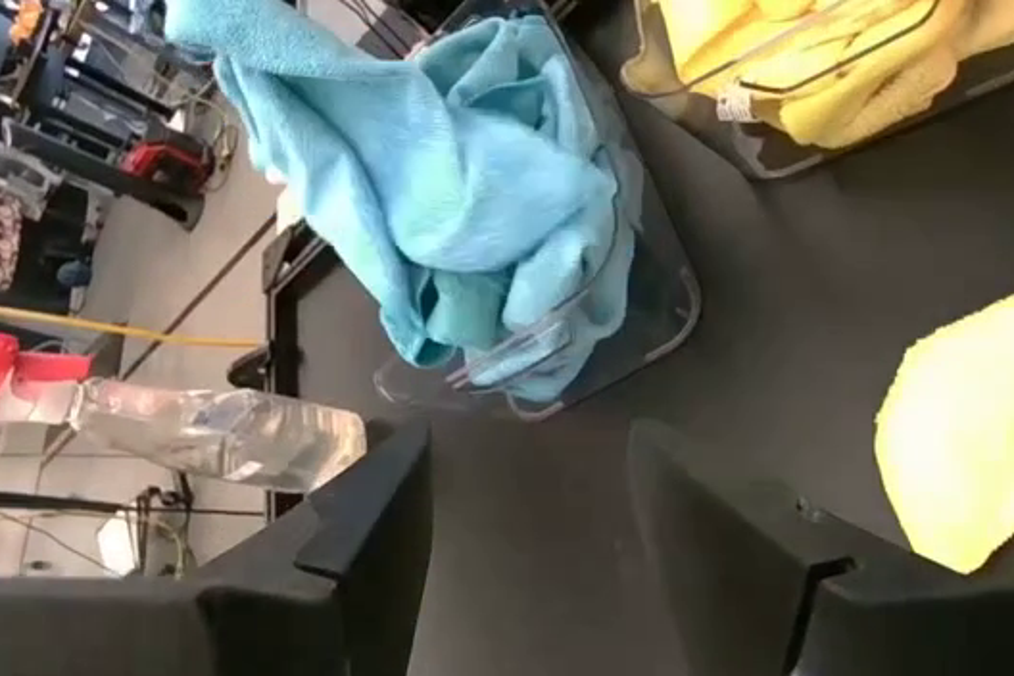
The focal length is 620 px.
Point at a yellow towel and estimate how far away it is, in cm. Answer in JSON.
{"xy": [982, 419], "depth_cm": 23.2}
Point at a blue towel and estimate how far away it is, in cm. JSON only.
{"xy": [440, 156], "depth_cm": 28.7}
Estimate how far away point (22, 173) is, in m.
4.79
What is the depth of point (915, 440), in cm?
24.7
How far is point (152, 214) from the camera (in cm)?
441.1
